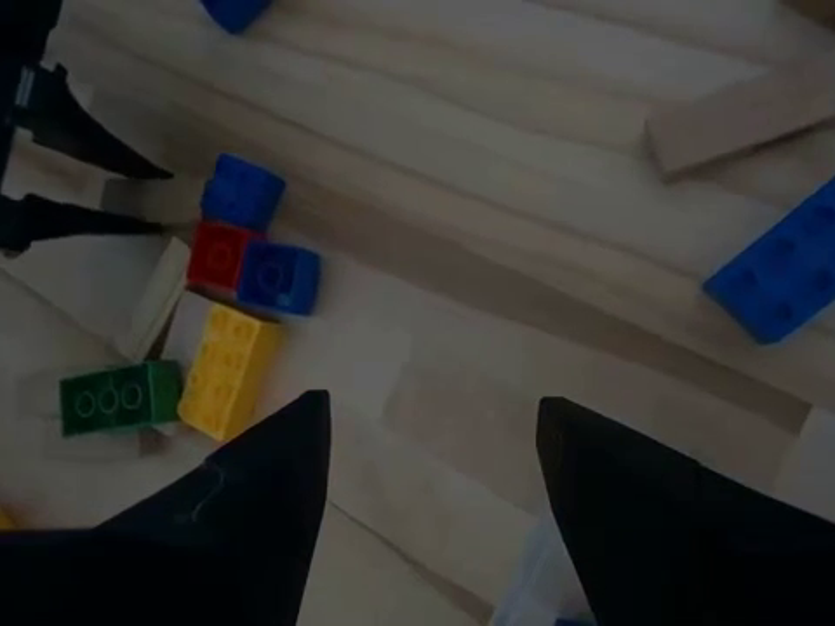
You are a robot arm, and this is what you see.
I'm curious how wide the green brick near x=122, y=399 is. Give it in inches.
1.2in.
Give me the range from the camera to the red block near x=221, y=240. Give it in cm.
28.8cm.
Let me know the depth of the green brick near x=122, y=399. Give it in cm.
28.6cm.
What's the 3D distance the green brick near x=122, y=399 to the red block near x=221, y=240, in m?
0.095m.
